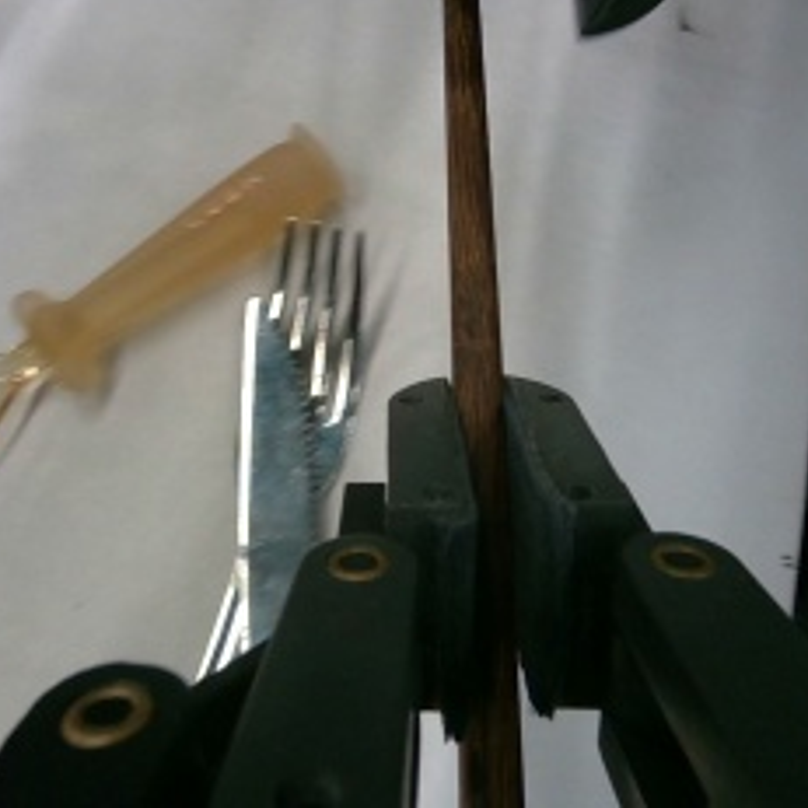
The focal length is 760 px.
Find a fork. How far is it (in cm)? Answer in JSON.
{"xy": [302, 330], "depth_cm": 17.8}
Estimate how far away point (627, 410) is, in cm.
17.3
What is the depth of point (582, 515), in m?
0.075
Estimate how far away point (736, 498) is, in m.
0.167
